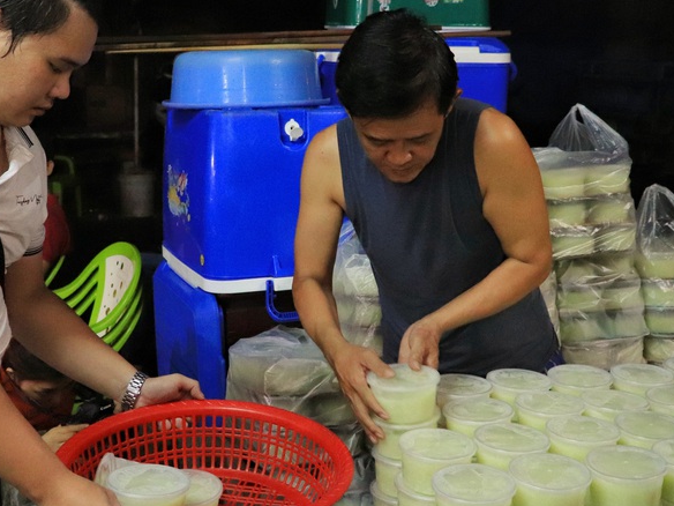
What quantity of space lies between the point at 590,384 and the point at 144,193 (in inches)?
115

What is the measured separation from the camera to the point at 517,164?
1782 mm

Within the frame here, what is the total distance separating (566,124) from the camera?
3439 millimetres

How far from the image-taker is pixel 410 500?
1327 millimetres

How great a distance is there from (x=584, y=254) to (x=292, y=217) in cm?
108

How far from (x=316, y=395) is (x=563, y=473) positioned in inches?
57.7

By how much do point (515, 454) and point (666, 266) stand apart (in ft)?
7.32

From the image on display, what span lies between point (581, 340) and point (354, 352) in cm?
179

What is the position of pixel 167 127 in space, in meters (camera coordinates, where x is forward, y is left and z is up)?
(3.19, 0.64, 0.47)

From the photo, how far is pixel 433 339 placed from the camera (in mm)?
1663

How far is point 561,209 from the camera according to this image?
307 cm

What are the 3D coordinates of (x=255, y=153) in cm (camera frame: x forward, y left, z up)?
(281, 27, 33)

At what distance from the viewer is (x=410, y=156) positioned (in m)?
1.69

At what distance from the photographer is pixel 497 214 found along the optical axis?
5.92ft

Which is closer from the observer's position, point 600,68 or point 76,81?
point 76,81

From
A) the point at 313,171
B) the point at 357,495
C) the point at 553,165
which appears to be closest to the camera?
the point at 313,171

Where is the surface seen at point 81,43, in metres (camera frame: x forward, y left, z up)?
(1.29, 0.39, 0.32)

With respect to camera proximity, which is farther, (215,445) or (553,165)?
(553,165)

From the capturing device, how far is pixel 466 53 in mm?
3162

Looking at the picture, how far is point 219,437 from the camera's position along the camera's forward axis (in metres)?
1.70

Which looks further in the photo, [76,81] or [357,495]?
[76,81]

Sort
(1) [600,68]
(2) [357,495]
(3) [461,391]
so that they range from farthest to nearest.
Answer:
(1) [600,68]
(2) [357,495]
(3) [461,391]

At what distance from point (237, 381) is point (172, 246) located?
71cm
